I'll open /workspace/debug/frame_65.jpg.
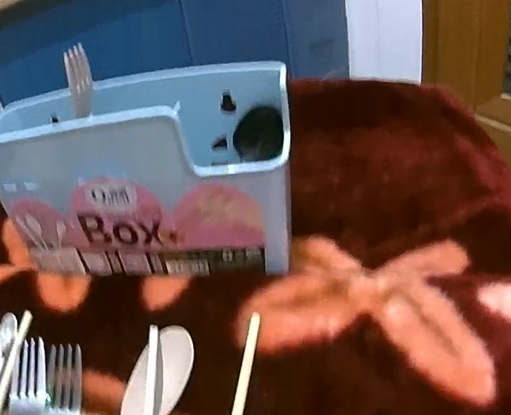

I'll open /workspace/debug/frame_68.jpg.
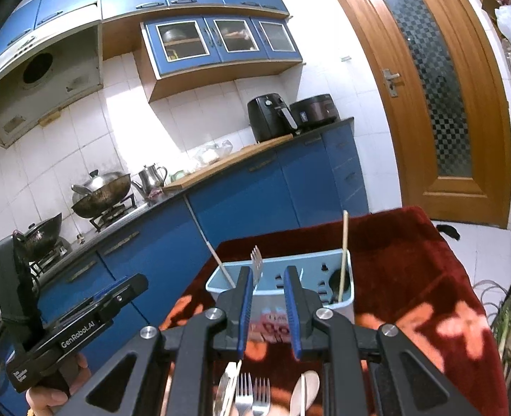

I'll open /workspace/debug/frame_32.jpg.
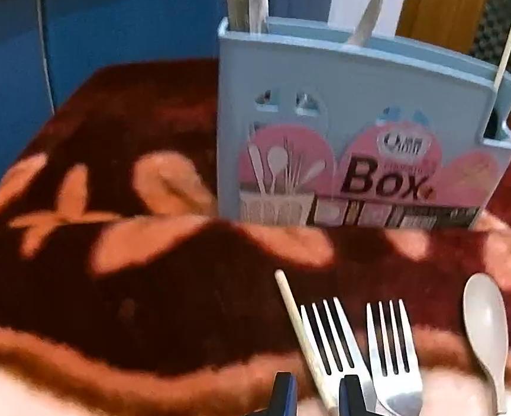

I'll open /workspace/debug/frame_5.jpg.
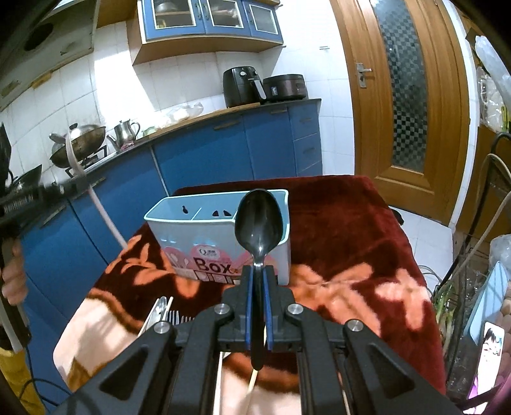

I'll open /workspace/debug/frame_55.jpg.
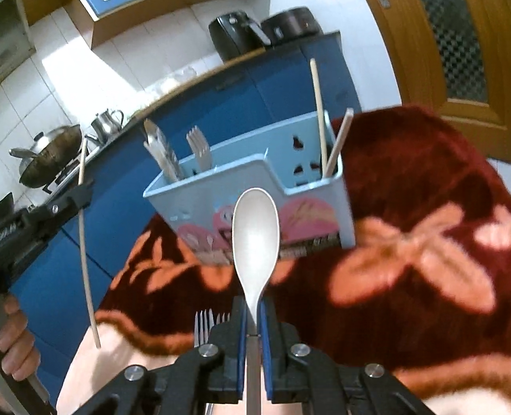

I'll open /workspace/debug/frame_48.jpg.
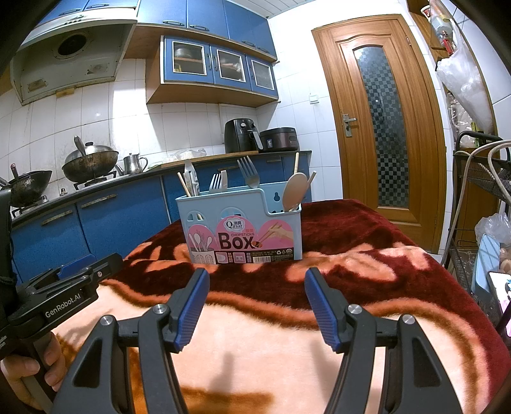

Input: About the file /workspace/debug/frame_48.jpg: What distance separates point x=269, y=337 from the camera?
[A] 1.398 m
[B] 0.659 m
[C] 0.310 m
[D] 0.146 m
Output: D
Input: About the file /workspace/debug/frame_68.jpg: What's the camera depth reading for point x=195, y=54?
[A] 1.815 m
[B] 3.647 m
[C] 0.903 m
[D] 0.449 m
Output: C
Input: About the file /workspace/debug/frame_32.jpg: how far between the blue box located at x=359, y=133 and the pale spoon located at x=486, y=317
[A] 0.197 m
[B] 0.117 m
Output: B
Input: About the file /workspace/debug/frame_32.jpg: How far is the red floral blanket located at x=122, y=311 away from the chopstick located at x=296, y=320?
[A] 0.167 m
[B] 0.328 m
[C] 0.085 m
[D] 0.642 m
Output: C
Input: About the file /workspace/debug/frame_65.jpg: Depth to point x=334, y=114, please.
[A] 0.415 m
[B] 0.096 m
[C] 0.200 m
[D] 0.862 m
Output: A
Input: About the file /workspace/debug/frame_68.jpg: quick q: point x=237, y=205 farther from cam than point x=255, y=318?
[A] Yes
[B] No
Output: A
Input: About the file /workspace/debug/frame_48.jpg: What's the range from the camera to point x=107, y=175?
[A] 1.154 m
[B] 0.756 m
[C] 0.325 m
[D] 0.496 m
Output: B
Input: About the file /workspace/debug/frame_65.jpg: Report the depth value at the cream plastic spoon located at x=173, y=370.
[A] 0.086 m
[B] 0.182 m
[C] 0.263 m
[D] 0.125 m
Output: B
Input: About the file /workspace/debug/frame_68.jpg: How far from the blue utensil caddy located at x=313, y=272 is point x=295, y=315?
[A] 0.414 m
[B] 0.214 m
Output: B
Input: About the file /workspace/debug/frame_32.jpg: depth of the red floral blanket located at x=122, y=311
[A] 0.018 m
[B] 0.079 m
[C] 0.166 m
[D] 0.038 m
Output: C
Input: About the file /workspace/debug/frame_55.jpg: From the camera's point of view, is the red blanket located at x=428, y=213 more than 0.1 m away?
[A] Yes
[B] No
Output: A
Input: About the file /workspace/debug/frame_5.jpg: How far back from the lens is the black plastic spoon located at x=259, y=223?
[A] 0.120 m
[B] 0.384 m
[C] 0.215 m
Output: A
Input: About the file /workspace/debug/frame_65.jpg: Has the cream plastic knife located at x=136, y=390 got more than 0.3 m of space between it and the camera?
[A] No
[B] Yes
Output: A
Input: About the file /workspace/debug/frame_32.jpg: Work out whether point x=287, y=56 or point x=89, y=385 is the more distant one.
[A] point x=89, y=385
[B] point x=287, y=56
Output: B
